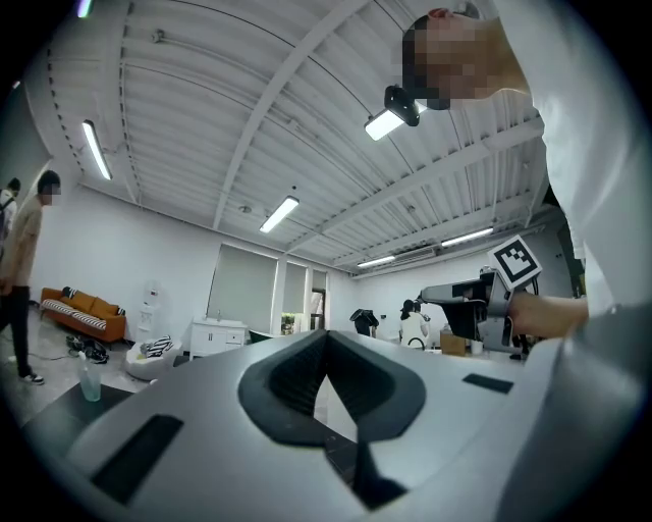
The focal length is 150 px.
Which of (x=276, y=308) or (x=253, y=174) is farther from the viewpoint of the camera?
(x=276, y=308)

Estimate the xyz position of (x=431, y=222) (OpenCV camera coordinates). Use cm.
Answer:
(227.4, -75.1, 287.1)

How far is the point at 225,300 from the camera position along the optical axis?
306.1cm

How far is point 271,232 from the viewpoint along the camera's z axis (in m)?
3.534

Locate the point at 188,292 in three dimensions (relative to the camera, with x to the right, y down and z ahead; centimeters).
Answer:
(-282.2, 71.3, 253.5)

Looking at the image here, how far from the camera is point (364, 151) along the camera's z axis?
5.254 ft

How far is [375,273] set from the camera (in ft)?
16.306

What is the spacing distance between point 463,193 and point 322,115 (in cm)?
251.7

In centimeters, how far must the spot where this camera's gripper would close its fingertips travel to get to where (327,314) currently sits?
494.6

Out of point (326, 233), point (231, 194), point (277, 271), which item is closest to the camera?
point (231, 194)

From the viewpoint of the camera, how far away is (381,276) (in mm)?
5041

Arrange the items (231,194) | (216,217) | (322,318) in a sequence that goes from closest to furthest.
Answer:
(231,194), (216,217), (322,318)

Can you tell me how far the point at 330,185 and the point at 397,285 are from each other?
12.653ft

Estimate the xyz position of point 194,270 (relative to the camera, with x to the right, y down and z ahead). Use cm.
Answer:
(-280.8, 27.7, 270.5)

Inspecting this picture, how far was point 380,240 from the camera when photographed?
3.721 metres

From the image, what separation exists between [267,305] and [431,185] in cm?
426.2

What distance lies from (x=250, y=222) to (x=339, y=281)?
3439 millimetres

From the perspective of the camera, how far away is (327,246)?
417.3 centimetres

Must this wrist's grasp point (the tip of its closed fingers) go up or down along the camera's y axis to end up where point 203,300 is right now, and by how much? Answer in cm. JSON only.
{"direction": "down", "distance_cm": 85.3}

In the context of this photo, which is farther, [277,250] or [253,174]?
[277,250]

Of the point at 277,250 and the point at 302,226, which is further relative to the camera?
the point at 277,250

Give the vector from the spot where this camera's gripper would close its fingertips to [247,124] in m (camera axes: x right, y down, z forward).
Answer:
(-0.759, -1.334, 0.997)

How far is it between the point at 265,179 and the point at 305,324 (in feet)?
12.455

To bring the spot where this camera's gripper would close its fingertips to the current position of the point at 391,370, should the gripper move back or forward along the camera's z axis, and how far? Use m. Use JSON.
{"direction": "back", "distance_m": 0.033}

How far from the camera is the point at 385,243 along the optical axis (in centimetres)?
382.9

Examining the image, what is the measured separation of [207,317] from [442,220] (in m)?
5.421

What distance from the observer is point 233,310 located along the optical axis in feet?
10.254
